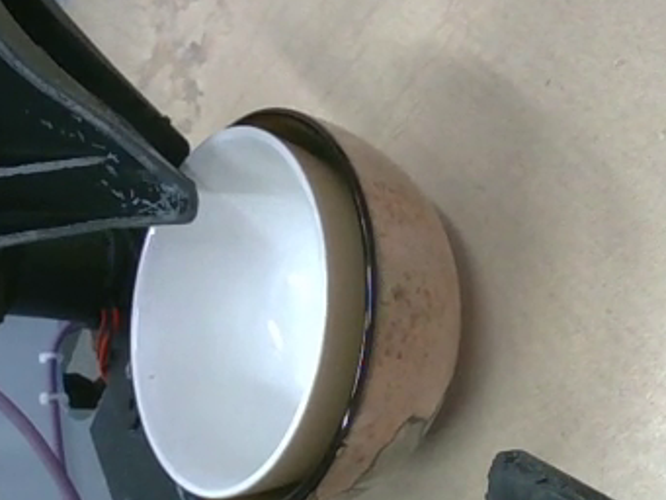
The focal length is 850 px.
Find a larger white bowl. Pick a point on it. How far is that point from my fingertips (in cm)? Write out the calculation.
Where the fingertips would meet: pixel (239, 466), depth ≈ 15.0 cm
Larger white bowl: pixel (247, 327), depth ≈ 29.6 cm
Ahead = object depth − fingertip depth = 29.6 − 15.0 = 14.6 cm
Right of the fingertips ≈ 0.1 cm
Down from the fingertips ≈ -3.3 cm
Total distance = √(ahead² + right² + down²) = √(14.6² + 0.1² + (-3.3)²) = 15.0 cm
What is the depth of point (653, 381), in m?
0.219
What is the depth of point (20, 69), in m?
0.222
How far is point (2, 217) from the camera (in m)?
0.257
